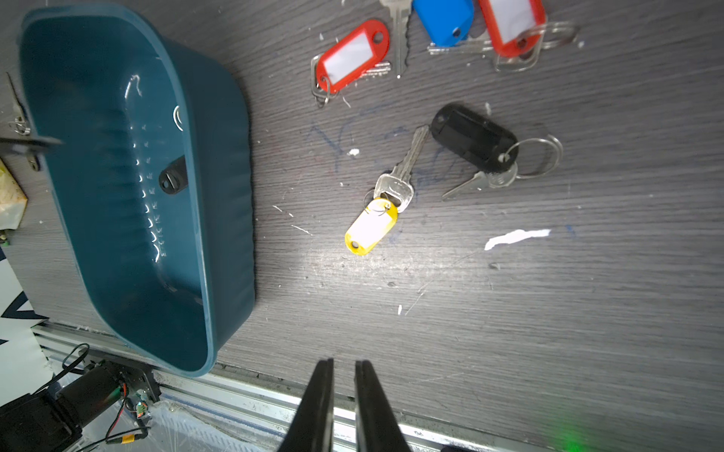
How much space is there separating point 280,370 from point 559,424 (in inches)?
9.72

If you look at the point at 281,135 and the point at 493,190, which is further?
the point at 281,135

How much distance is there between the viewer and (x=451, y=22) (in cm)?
13.0

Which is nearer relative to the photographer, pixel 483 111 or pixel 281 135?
pixel 483 111

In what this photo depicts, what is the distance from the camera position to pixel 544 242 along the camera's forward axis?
0.484 feet

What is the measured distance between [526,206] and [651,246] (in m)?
0.059

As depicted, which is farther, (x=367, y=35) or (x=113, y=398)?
(x=113, y=398)

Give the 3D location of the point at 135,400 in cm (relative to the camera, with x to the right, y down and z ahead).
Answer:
(-34.5, 25.9, 40.5)

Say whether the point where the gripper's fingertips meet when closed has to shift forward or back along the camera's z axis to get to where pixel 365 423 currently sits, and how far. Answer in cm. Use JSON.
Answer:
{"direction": "back", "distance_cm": 3.2}

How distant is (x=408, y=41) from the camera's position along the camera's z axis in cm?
14.4

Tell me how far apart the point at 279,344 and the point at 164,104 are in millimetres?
236

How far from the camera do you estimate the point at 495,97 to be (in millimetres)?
137

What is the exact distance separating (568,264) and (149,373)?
51.9 cm

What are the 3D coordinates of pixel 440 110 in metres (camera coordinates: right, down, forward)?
(0.052, -0.063, 0.145)

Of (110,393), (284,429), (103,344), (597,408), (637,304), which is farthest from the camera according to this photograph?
(103,344)

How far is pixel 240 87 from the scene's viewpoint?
196mm

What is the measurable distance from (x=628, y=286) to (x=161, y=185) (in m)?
0.341

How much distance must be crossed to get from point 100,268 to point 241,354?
0.163 meters

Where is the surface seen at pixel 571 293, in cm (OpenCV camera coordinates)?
(13.0, 3.6, 15.0)

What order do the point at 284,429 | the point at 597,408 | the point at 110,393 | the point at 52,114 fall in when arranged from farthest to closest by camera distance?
the point at 110,393, the point at 284,429, the point at 52,114, the point at 597,408

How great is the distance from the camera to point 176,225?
25.8 centimetres

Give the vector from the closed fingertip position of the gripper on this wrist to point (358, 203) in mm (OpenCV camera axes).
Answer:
(5, -67, 91)

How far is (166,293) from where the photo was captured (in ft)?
0.909

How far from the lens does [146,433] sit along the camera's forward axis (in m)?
0.422

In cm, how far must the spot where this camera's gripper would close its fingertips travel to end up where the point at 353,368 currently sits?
15.9

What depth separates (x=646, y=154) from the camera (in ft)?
0.395

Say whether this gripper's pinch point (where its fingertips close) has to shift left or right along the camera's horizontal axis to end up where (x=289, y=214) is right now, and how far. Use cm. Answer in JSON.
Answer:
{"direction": "left", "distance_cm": 5.3}
